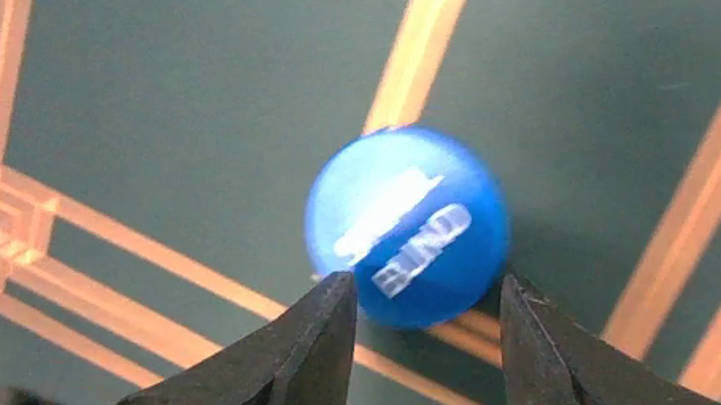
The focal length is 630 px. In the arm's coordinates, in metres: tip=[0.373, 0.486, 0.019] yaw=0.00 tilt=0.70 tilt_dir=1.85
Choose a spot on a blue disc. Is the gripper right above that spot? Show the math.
Blue disc: pixel (405, 210)
Spot straight below the gripper: (427, 287)
Error right in the image ≈ -0.002 m
Error up in the image ≈ 0.020 m
Image right, in the arm's axes = (cos(yaw), sin(yaw)) = (cos(0.00), sin(0.00)) = (1.000, 0.000)
Image up, in the arm's axes = (-sin(yaw), cos(yaw)) = (0.000, 1.000)
Move = error right × image right + error up × image up = -0.002 × (1.000, 0.000) + 0.020 × (0.000, 1.000) = (-0.002, 0.020) m
New position = tip + move = (0.373, 0.486) + (-0.002, 0.020) = (0.371, 0.506) m
Length of the move = √((-0.002)² + 0.020²) = 0.02010 m
Lined up (within 0.02 m)? 0.02010 ≥ 0.02, so no
